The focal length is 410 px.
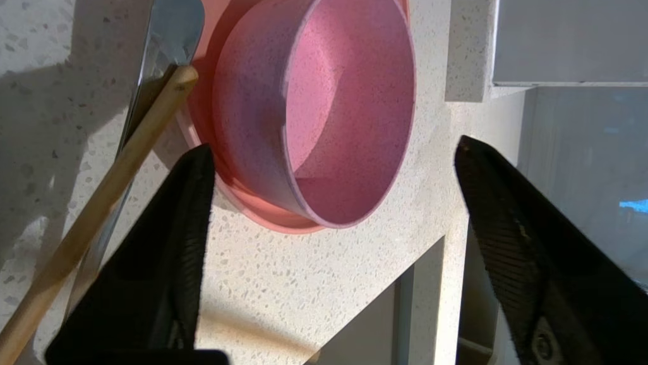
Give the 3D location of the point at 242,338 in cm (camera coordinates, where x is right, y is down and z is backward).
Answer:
(-4.6, 8.7, -22.7)

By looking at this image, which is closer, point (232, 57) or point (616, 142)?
point (232, 57)

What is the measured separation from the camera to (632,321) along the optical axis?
0.079 m

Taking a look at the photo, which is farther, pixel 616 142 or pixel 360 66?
pixel 616 142

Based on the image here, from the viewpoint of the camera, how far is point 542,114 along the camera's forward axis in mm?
969

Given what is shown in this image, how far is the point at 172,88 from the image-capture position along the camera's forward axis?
0.423ft

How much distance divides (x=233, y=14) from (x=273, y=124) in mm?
70

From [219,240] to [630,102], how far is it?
3.162 feet

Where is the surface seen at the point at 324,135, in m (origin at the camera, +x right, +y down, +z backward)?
(-0.001, -0.028, -0.244)

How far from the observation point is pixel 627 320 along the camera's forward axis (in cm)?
7.9

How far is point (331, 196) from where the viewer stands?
0.715ft

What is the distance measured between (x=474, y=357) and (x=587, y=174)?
50.2 centimetres

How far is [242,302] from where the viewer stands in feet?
0.732

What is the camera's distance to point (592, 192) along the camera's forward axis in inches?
37.16

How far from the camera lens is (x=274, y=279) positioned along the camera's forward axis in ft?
0.800

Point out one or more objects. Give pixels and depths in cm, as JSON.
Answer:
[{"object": "bowl", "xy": [327, 96], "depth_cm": 24.3}]

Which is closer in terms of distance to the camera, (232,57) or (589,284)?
(589,284)
